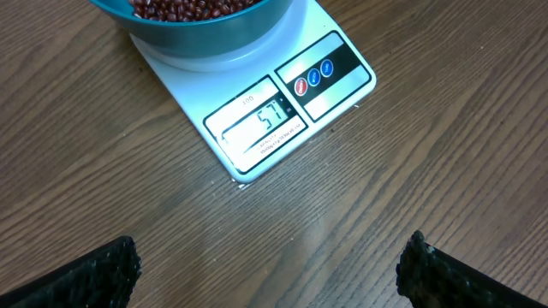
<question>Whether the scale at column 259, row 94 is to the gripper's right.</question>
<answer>no</answer>
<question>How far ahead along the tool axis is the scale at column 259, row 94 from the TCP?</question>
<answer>0.156 m</answer>
